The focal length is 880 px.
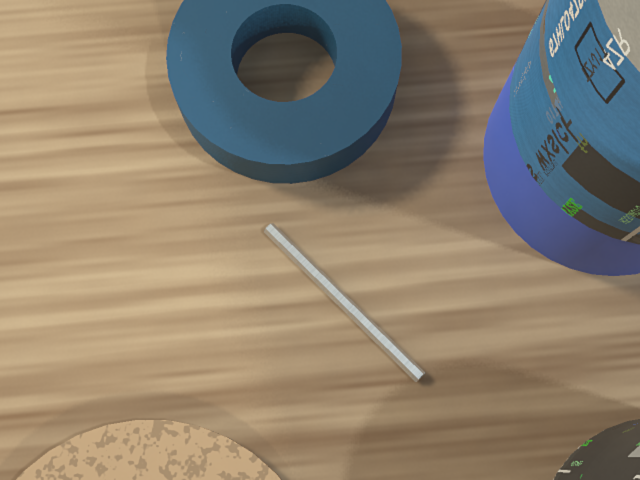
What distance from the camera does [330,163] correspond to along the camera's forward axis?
264mm

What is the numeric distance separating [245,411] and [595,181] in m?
0.12

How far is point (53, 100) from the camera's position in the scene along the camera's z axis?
281 mm

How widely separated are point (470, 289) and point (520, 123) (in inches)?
2.36

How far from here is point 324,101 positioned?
0.26m

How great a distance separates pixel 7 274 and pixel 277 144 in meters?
0.09

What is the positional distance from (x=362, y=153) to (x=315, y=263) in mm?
38

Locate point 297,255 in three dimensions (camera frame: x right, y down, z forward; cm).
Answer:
(-0.7, 0.5, 26.6)

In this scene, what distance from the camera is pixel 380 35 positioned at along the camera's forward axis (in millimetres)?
266

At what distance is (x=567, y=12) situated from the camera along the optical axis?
182 millimetres

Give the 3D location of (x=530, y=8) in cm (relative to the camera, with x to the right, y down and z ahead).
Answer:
(6.9, -7.6, 28.8)

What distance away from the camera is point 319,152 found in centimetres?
25.7

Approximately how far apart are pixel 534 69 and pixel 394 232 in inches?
3.05

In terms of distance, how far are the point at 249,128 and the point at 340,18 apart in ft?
0.15

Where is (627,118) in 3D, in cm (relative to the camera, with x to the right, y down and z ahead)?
(6.1, -2.4, 17.5)

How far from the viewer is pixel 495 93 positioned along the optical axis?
0.28 m

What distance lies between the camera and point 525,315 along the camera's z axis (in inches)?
10.42

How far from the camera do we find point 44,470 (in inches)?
9.86
